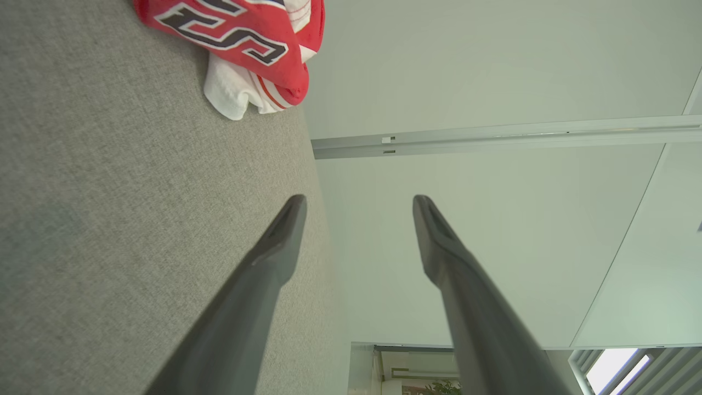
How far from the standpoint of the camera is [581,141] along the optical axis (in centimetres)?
68.3

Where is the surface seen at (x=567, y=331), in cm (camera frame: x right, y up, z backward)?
(89.5, -59.0, -106.5)

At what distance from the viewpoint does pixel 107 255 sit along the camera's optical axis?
0.12 metres

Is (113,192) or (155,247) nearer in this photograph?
(113,192)

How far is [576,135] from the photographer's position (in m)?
0.68

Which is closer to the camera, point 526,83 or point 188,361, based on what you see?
point 188,361

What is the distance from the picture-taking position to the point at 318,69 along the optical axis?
2.179 ft

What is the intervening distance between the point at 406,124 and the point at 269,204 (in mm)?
536

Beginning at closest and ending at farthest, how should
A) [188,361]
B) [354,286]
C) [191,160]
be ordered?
[188,361] < [191,160] < [354,286]

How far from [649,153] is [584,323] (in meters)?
0.74

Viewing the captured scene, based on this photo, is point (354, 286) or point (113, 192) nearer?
point (113, 192)

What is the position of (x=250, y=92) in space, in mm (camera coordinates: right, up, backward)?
(-73, 70, -196)

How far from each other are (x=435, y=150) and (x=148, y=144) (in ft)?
2.30

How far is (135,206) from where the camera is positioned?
0.445 ft

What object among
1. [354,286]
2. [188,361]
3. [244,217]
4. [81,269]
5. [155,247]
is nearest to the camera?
[188,361]

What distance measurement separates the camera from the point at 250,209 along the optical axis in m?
0.23

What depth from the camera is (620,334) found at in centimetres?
104.4

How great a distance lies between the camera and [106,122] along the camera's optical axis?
0.399 feet

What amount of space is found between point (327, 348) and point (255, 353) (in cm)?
46.2

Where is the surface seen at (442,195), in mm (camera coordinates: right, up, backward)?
(283, -19, -820)

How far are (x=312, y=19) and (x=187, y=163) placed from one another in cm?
19.1

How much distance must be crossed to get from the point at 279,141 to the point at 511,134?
0.65 metres

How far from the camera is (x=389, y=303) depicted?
111.5 cm
